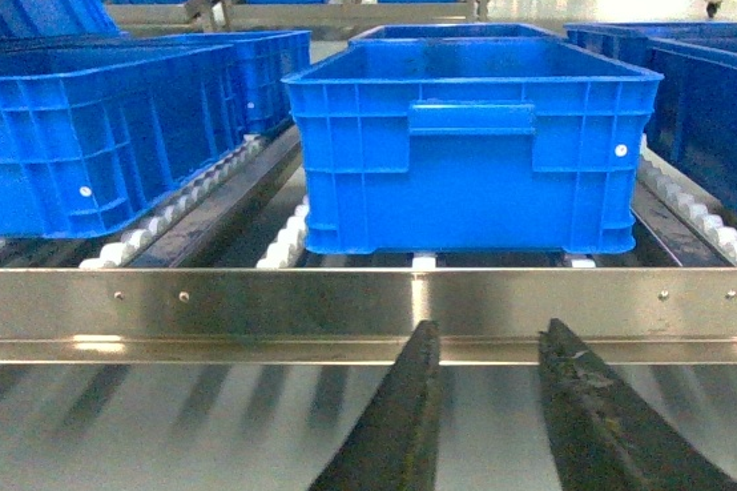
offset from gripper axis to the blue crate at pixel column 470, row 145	right 20 millimeters, then down 94 millimeters
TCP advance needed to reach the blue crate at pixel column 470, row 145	364 millimeters
